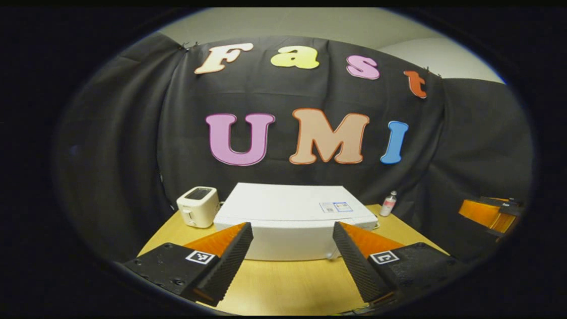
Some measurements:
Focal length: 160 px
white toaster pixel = x=198, y=206
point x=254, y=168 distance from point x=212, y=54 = 71 centimetres.
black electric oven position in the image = No black electric oven in this image.
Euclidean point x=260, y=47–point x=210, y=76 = 29 centimetres.
